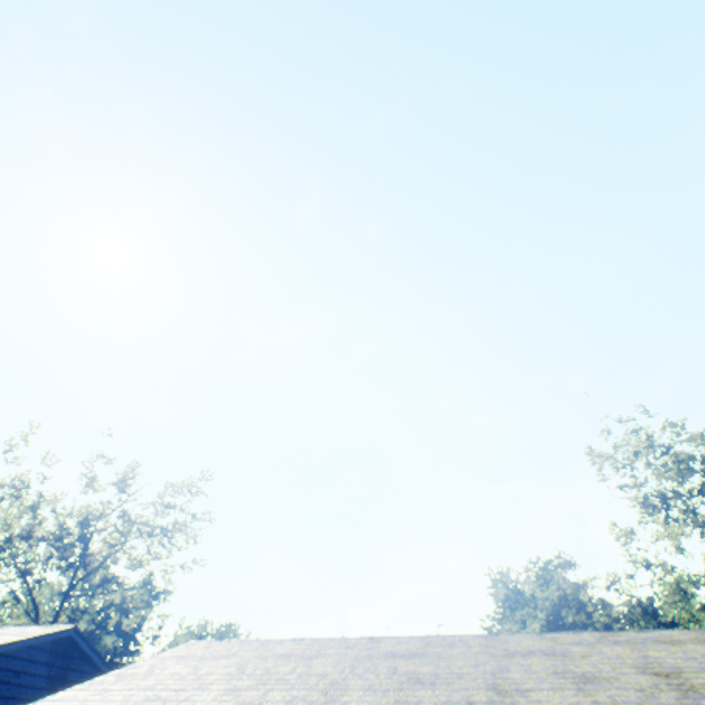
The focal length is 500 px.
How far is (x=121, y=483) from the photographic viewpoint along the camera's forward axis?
3524cm

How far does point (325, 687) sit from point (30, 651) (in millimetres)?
8346

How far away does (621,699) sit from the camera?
24.2 ft

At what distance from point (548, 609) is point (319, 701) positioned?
2773 inches

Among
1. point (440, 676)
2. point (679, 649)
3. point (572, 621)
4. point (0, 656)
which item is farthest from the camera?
point (572, 621)

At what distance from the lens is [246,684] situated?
935 centimetres

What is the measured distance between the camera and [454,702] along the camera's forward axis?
763 centimetres

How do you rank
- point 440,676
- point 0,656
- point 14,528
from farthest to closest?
point 14,528 > point 0,656 > point 440,676

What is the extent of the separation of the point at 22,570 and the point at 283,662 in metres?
35.6

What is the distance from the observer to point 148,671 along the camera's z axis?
1080 cm

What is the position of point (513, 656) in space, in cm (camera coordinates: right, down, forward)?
(346, 662, 1036)

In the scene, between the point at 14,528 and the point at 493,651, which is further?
the point at 14,528

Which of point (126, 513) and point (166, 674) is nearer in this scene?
point (166, 674)

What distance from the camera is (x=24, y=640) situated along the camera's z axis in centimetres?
1119

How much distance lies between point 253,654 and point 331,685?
12.8 ft

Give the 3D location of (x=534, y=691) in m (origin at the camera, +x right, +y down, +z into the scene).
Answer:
(3.03, 5.69, 7.95)

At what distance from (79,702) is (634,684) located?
388 inches

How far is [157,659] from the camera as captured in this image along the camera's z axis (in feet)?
39.5

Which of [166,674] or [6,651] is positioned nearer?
[166,674]

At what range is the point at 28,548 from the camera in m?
39.8

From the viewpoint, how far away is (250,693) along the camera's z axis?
8.72 m

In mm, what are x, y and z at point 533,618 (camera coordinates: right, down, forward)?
(24545, 36628, 65609)

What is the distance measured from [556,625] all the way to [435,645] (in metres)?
66.3
